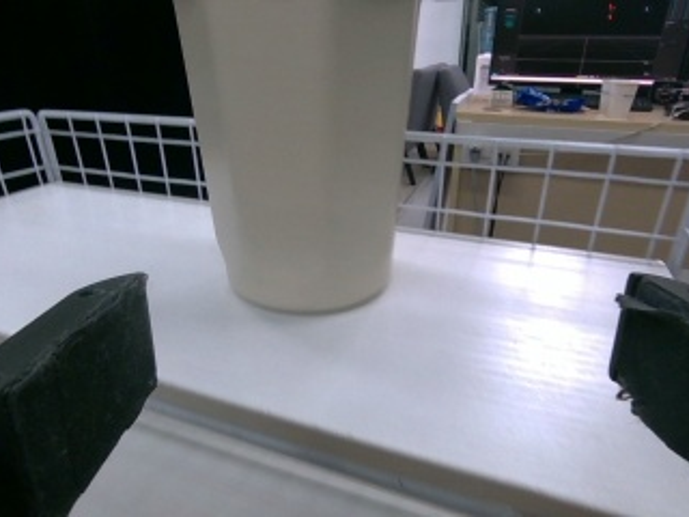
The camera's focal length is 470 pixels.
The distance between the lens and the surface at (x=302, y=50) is 13.3 cm.
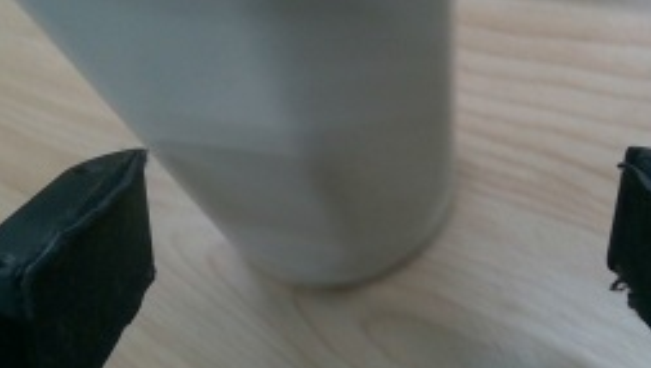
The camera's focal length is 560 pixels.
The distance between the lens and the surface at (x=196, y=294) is 16.4 cm.
